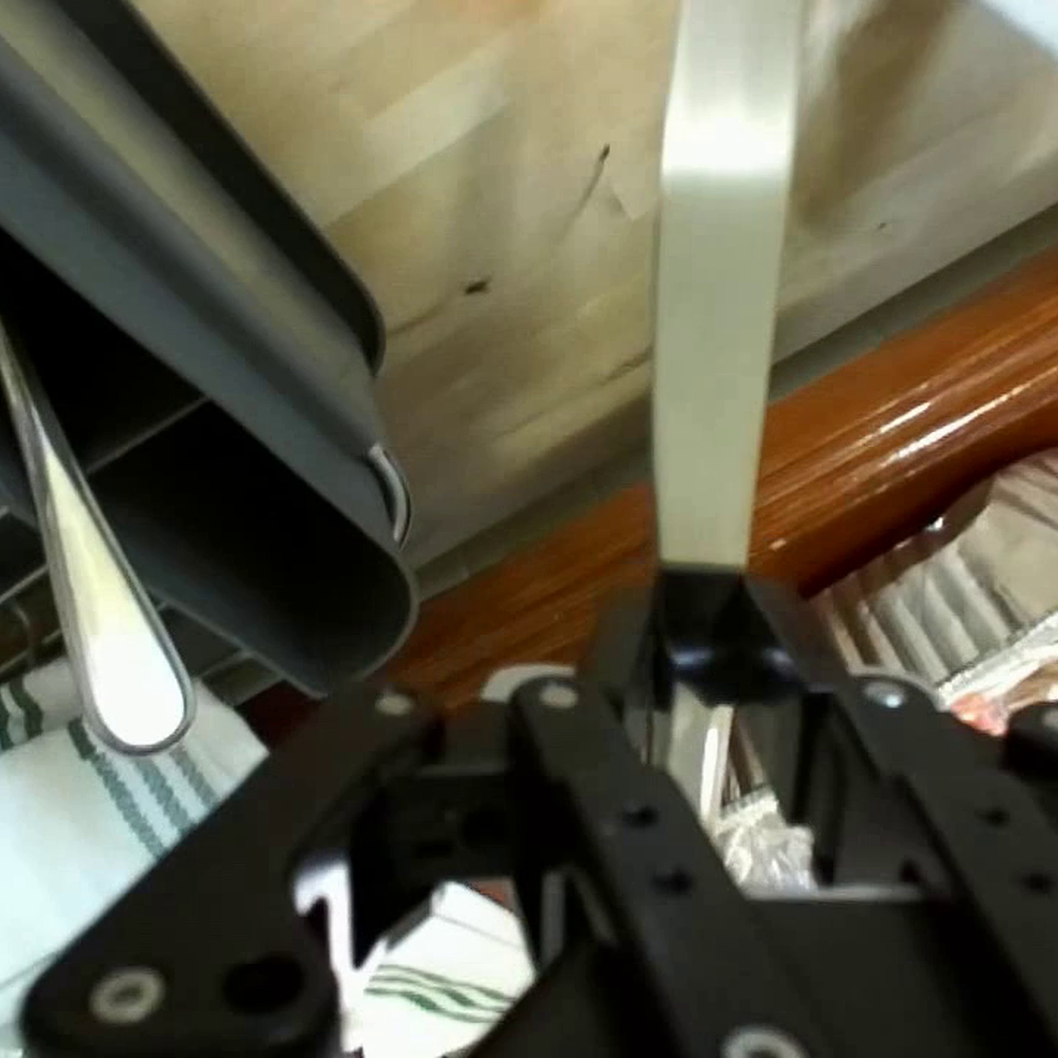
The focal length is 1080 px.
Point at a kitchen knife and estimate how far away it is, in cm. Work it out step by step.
Position in the image: (722, 294)
Opposite edges: (656, 278), (777, 288)
Size in pixels = √((777 - 656)² + (288 - 278)²) = 121 px
Physical size ≈ 1.6 cm
Depth = focal length · physical size / size in pixels = 1080 · 1.6 / 121 = 14.3 cm
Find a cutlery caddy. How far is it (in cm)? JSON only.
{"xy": [141, 307], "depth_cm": 21.3}
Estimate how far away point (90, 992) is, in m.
0.08
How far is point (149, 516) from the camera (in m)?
0.27
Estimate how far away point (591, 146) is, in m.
0.39
